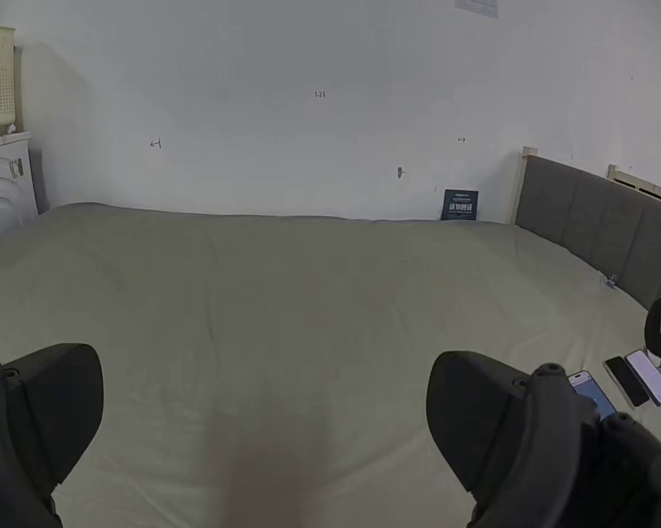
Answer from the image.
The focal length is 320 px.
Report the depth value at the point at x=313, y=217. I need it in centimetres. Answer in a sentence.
The camera is separated from the point at x=313, y=217 by 120.3 cm.
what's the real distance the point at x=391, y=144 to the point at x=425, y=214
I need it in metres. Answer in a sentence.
In the real scene, the point at x=391, y=144 and the point at x=425, y=214 are separated by 0.341 m, point to point.
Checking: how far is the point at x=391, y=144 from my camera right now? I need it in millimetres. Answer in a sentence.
The point at x=391, y=144 lies at roughly 1170 mm from the camera.
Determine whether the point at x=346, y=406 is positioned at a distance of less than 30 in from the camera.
yes
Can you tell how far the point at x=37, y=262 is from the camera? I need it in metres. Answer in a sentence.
The point at x=37, y=262 has a depth from the camera of 0.599 m.
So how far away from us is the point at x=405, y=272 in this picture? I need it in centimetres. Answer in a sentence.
The camera sees the point at x=405, y=272 at a depth of 84.3 cm.
